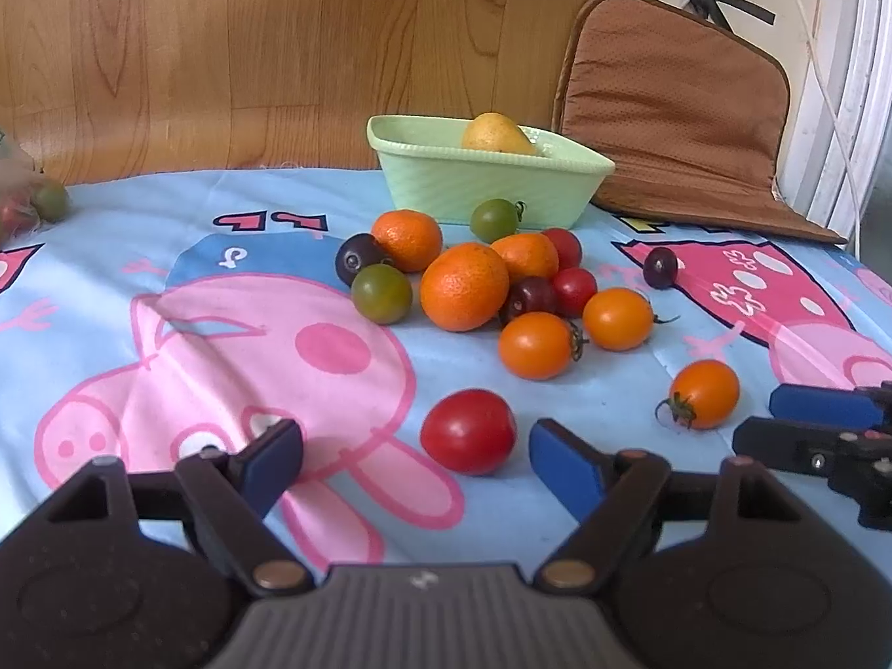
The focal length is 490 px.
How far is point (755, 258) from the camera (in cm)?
33.9
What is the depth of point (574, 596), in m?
0.056
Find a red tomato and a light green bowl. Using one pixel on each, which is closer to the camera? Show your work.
Red tomato: pixel (468, 433), depth ~ 14.3 cm
Light green bowl: pixel (438, 179), depth ~ 29.6 cm
Depths: 14.3 < 29.6
Closer: red tomato
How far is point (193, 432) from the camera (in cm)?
15.3
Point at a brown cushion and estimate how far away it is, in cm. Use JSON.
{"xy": [682, 102], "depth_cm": 46.9}
